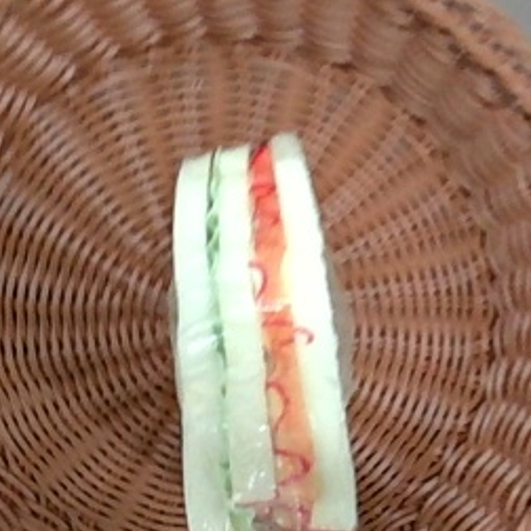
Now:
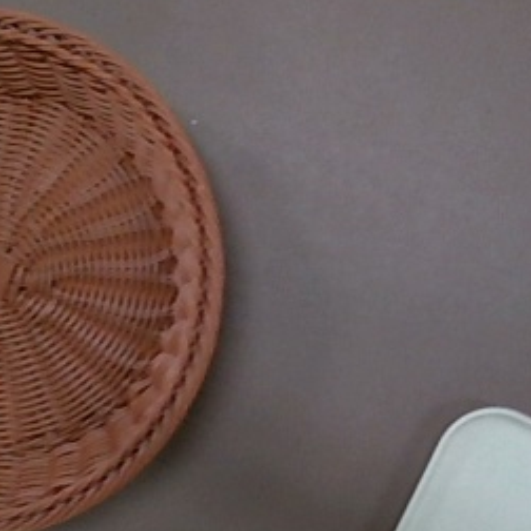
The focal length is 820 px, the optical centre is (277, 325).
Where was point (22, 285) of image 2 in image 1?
hidden
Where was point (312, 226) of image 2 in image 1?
out of view
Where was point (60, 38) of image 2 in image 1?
[459, 6]
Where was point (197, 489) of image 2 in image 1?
out of view
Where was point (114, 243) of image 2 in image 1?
[412, 314]
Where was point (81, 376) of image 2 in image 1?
hidden
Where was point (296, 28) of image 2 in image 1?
out of view
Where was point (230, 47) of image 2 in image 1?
out of view
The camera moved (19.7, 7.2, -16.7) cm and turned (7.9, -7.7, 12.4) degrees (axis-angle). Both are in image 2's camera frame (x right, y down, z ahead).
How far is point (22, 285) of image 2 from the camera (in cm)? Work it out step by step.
In image 1: hidden, so can't triangulate
Depth ≈ 49.0 cm
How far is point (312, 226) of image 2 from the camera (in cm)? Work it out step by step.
In image 1: out of view, so can't triangulate
Depth ≈ 48.5 cm
